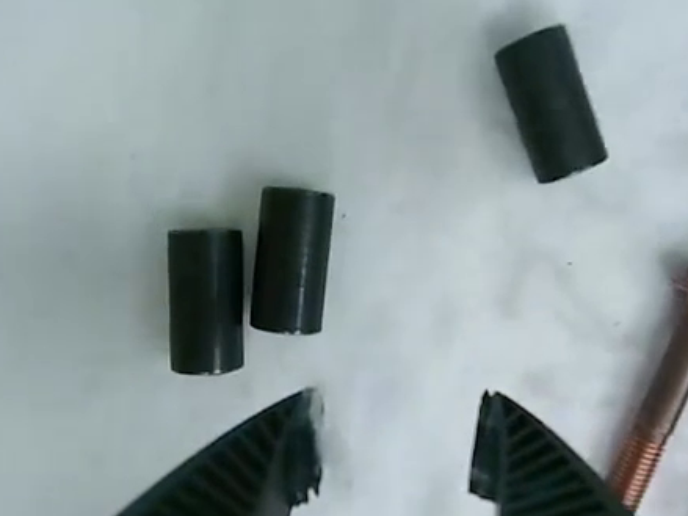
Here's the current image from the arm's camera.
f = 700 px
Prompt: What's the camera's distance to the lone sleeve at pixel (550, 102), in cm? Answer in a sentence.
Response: The camera is separated from the lone sleeve at pixel (550, 102) by 16.6 cm.

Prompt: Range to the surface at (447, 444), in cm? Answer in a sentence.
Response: Seen from the camera, the surface at (447, 444) lies at a depth of 18.5 cm.

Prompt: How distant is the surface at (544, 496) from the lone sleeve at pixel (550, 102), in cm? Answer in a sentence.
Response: The lone sleeve at pixel (550, 102) and the surface at (544, 496) sit about 10.0 cm from each other.

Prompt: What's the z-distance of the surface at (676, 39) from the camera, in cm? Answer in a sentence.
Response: From where the picture was taken, the surface at (676, 39) is about 18.1 cm away.

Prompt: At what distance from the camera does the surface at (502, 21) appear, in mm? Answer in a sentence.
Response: In this image, the depth of the surface at (502, 21) is roughly 179 mm.

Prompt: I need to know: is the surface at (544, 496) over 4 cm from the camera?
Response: Yes.

